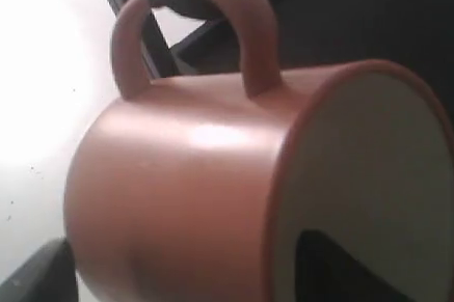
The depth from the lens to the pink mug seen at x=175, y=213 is 11 centimetres.
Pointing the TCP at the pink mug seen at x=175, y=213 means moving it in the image up.
